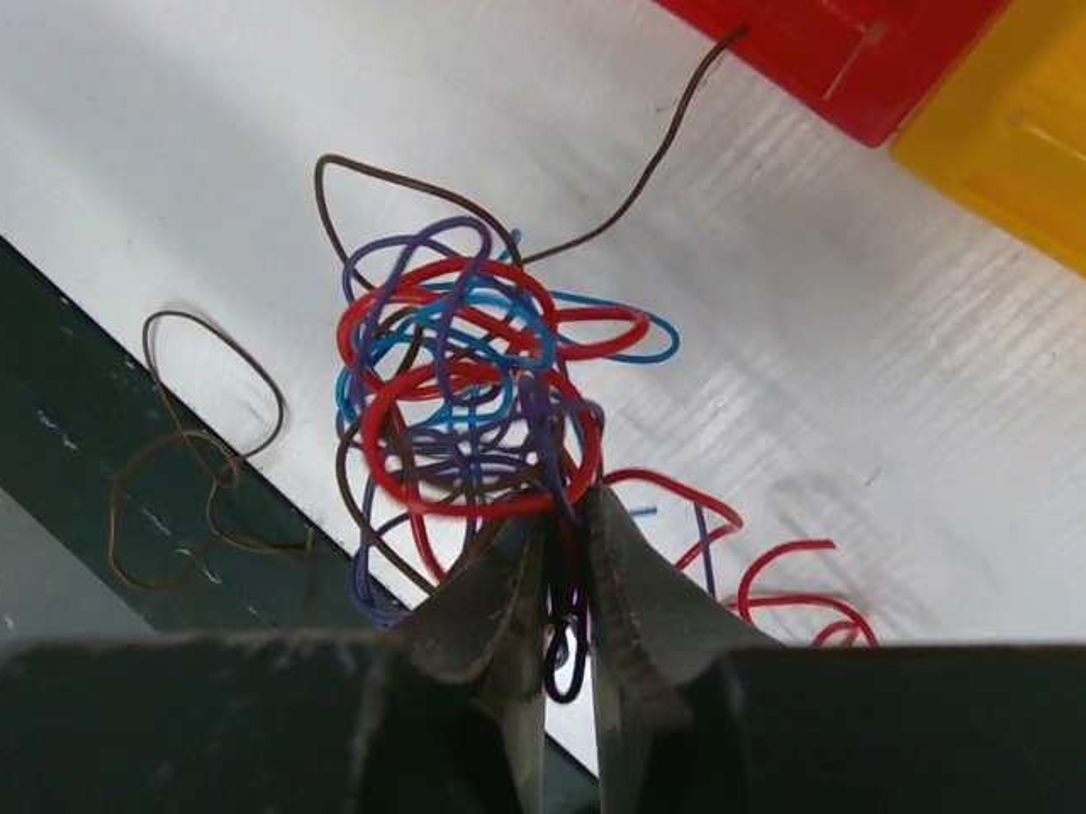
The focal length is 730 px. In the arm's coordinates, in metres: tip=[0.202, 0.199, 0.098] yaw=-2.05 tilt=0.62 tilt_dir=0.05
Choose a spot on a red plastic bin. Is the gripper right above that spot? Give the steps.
Red plastic bin: pixel (857, 55)
Spot straight below the gripper: (659, 378)
Offset right in the image ≈ 0.047 m
Offset up in the image ≈ 0.084 m
Image right, in the arm's axes = (cos(yaw), sin(yaw)) = (cos(-2.05), sin(-2.05)) = (-0.461, -0.887)
Image up, in the arm's axes = (-sin(yaw), cos(yaw)) = (0.887, -0.461)
Move = offset right × image right + offset up × image up = 0.047 × (-0.461, -0.887) + 0.084 × (0.887, -0.461) = (0.053, -0.080) m
New position = tip + move = (0.202, 0.199) + (0.053, -0.080) = (0.255, 0.119) m
Distance to move = √(0.053² + (-0.080)²) = 0.096 m
Lined up (within 0.02 m)? 0.096 ≥ 0.02, so no
